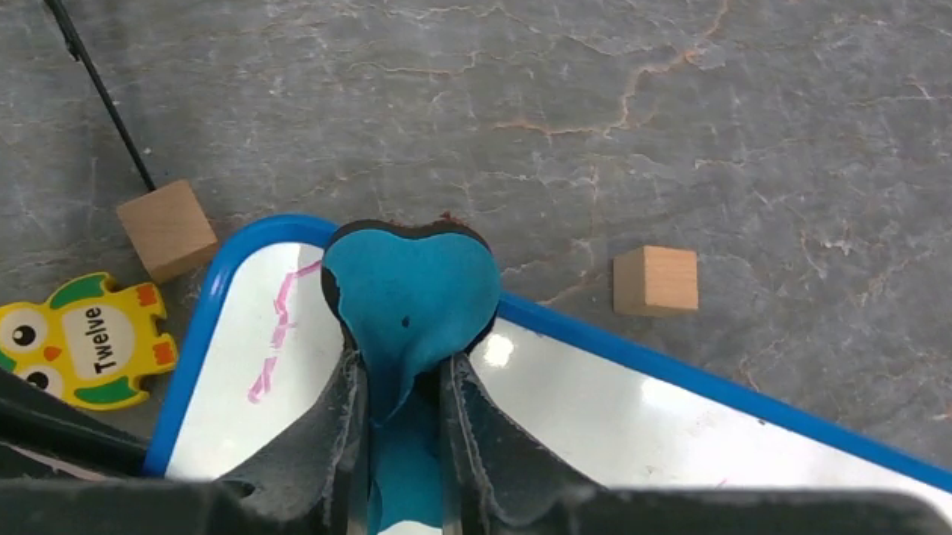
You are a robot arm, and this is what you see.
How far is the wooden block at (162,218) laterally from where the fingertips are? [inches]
3.9 in left
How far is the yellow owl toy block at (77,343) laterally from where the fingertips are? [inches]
5.1 in left
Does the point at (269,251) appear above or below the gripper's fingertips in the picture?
Above
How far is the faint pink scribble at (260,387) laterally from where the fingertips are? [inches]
1.4 in left
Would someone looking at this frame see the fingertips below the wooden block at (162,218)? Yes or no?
Yes
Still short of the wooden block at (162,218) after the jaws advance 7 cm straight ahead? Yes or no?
Yes
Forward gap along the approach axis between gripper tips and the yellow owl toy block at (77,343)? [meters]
About 0.064 m
